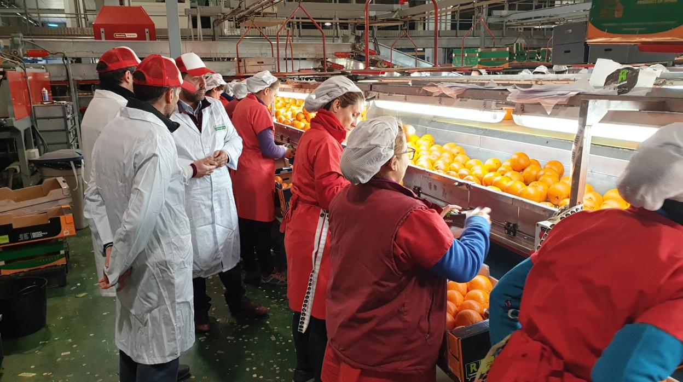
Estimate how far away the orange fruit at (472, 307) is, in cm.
234.4
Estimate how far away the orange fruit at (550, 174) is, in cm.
297.7
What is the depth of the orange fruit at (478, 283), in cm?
259.0
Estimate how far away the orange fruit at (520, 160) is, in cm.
324.4
